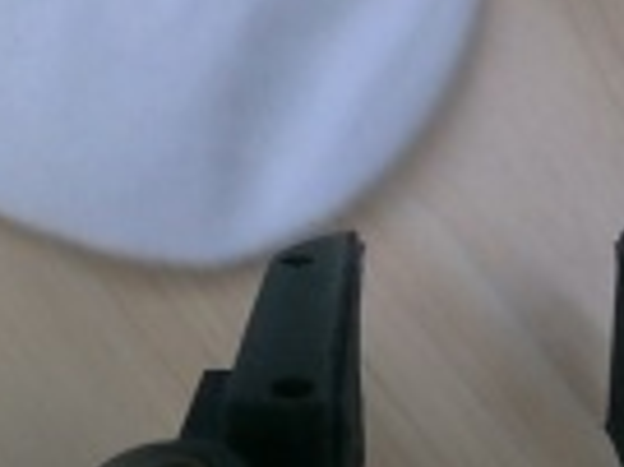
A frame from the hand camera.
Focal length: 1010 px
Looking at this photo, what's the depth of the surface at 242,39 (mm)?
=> It's about 144 millimeters away.
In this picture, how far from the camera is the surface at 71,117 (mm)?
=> About 146 millimeters from the camera.
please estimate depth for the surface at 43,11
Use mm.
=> It's roughly 150 millimeters from the lens.
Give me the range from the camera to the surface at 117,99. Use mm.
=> Close to 146 millimeters.
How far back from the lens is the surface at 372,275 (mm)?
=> I'd say 136 millimeters.
